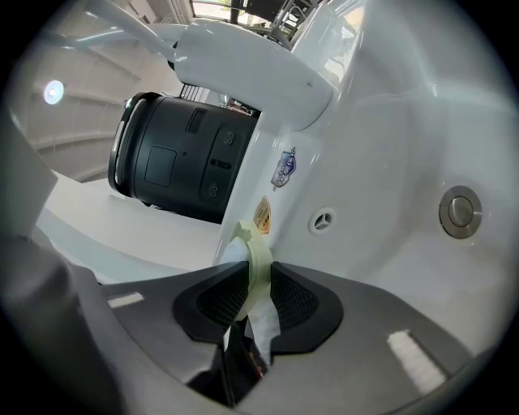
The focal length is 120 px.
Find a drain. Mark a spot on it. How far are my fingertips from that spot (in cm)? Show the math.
Where the fingertips would meet: at (252, 262), depth ~ 10.7 cm
Drain: at (321, 220), depth ~ 9.5 cm
Forward = object depth - fingertip depth = 9.5 - 10.7 = -1.2 cm
Right of the fingertips ~ 5.7 cm
Down from the fingertips ~ -4.0 cm
Straight-line distance = sqrt(forward**2 + right**2 + down**2) = sqrt((-1.2)**2 + 5.7**2 + (-4.0)**2) = 7.1 cm
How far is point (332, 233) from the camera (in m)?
0.100
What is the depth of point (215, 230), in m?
0.451
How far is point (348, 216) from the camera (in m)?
0.093
